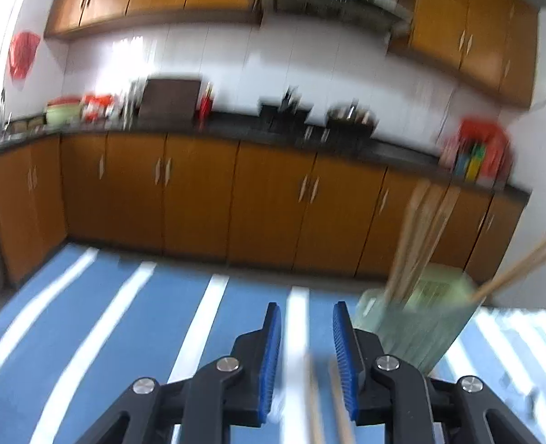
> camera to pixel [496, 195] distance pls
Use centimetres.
134.3 centimetres
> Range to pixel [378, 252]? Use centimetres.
152.7 centimetres
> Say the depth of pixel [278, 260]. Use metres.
1.558 metres
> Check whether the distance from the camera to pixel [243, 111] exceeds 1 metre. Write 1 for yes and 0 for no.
1
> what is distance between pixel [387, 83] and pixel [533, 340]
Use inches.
70.9 inches
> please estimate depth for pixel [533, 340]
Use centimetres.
36.1 centimetres
